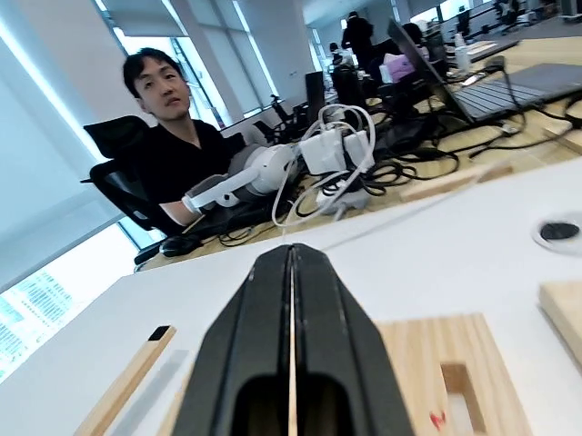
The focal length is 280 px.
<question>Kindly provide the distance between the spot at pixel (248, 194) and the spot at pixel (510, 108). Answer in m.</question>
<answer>roughly 0.523 m</answer>
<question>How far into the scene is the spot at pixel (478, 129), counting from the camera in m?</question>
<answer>roughly 0.511 m</answer>
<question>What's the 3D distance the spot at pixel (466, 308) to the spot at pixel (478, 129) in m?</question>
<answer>roughly 0.447 m</answer>
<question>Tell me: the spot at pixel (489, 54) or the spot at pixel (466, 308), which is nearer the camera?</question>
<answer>the spot at pixel (466, 308)</answer>
